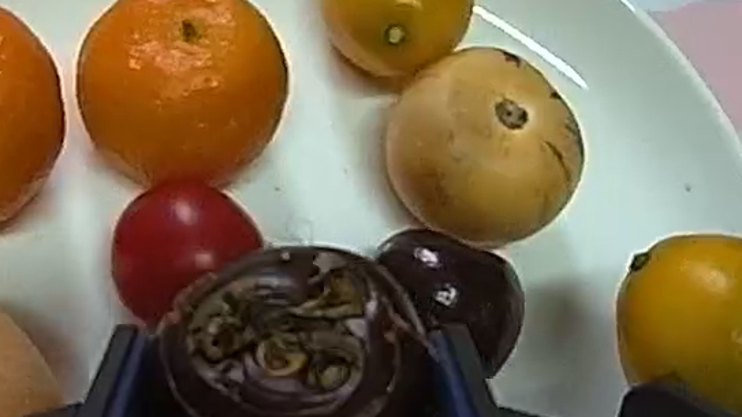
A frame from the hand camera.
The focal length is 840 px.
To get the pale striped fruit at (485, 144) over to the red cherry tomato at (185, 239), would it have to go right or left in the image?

left

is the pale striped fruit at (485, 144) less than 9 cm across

Yes

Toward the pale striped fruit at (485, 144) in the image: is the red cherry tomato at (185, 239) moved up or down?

up

